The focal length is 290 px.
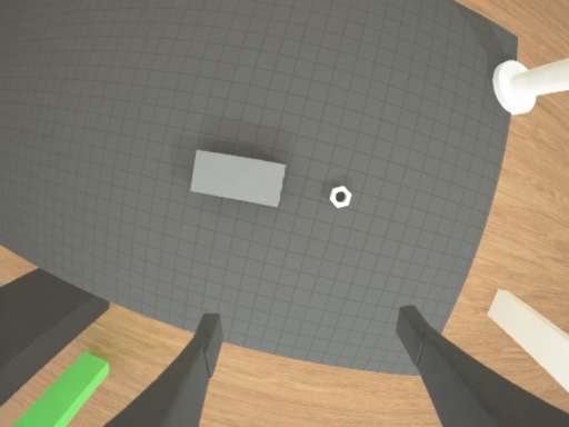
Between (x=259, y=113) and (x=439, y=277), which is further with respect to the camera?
(x=439, y=277)

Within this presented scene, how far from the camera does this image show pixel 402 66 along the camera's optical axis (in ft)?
1.208

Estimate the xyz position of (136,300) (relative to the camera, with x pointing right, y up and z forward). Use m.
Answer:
(-0.259, -0.152, 0.453)

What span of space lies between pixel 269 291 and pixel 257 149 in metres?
0.212

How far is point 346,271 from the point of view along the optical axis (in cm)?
42.7

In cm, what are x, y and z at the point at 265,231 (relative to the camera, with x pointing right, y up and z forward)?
(-2.8, -2.6, 42.0)

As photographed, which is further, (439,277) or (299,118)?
(439,277)

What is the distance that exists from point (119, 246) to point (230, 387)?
137.5 centimetres

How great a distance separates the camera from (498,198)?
119.8 cm

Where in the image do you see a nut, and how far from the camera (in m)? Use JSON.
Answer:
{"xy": [346, 198], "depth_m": 0.397}

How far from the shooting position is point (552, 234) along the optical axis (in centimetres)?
121.4

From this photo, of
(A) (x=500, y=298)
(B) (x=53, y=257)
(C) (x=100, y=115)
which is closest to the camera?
(C) (x=100, y=115)

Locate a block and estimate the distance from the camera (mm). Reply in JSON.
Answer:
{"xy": [238, 177], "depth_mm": 372}

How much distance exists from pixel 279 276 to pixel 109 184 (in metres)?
0.310

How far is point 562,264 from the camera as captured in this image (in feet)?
4.081

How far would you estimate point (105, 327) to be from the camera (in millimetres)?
1419

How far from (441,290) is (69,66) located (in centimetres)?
75.6

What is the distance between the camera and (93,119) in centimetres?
39.8

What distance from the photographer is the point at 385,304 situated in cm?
43.5
